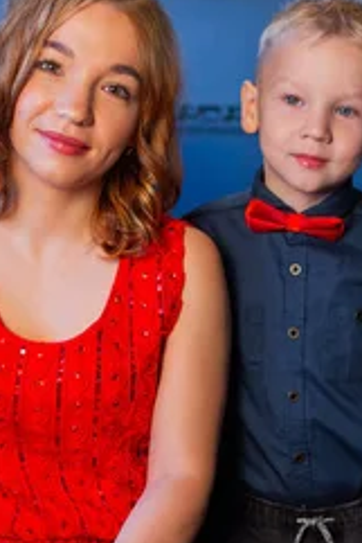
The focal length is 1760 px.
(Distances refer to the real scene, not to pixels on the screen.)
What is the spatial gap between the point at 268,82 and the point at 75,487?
47 centimetres

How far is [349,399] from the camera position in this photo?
1890mm

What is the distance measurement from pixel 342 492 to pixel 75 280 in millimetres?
367

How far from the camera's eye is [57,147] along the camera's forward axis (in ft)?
5.87

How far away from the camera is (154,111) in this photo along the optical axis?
1852mm

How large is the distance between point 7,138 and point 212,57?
1.29m

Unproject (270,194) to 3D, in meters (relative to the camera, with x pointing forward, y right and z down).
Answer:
(1.91, 0.10, -0.08)

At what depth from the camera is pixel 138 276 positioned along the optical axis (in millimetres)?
1854

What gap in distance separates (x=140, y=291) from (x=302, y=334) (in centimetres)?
18

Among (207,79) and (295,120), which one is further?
(207,79)

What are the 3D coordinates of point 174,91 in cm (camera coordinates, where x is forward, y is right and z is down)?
(186, -1, -19)

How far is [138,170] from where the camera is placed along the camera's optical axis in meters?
1.90

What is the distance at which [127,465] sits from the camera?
1.86m

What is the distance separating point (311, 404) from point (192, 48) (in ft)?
4.34

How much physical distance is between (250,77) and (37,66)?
4.42 ft

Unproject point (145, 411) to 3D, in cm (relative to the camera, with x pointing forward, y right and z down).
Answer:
(185, -4, 15)

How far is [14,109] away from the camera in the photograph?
1820 millimetres

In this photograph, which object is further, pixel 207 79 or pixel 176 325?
pixel 207 79

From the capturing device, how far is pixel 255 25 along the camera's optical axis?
122 inches

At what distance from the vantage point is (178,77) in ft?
6.10
